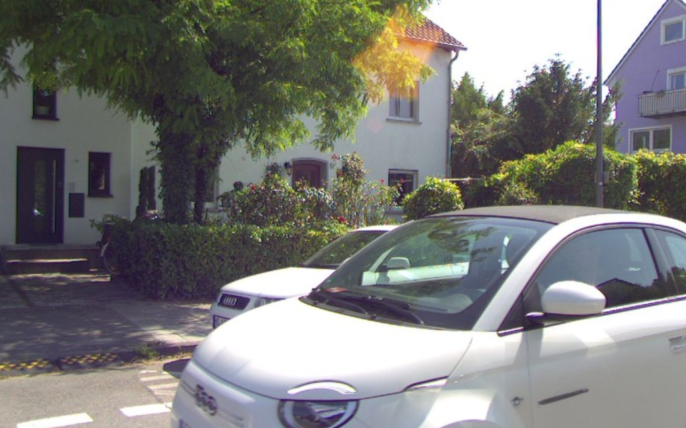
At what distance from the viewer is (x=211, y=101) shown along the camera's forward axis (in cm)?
1225

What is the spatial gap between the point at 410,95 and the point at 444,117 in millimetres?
1377

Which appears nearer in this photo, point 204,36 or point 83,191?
point 204,36

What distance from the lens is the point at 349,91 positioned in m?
11.4

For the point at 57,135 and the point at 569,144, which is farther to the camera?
the point at 569,144

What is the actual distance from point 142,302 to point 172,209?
8.18ft

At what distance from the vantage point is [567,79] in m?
20.2

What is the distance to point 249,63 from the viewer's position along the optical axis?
11.2 metres

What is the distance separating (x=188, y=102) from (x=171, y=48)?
4.20 feet

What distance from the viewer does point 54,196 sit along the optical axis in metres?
14.9

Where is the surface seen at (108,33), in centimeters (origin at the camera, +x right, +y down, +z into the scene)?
(-343, -254, 943)

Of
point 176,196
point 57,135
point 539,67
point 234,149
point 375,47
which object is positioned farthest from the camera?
point 539,67

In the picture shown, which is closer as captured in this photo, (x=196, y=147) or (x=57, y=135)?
(x=196, y=147)

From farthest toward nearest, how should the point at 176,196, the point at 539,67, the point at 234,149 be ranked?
the point at 539,67, the point at 234,149, the point at 176,196

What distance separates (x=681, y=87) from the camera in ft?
111

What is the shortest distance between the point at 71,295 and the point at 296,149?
10267 mm

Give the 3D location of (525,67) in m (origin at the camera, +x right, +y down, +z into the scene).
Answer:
(5.84, -4.52, 21.40)

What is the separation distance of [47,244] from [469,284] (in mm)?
12078

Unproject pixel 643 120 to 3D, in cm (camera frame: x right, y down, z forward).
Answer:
(1672, -504, 3764)

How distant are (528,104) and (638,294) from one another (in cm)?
1858

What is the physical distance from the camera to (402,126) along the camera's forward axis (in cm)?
2049

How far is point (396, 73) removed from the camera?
33.7 ft

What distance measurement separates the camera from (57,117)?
1475 centimetres
